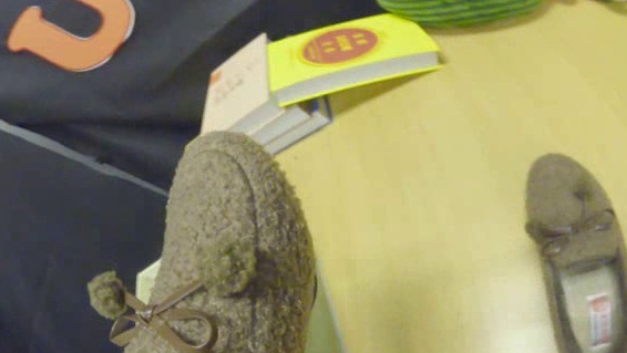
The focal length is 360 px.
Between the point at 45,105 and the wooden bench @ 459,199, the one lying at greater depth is the point at 45,105.
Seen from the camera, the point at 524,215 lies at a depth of 34.2 cm.
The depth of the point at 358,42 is 56.1 cm.
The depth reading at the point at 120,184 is 105.5 cm.
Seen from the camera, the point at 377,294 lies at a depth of 40.9 cm.
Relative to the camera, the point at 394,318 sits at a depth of 37.8 cm.
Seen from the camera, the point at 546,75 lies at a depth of 38.5 cm.
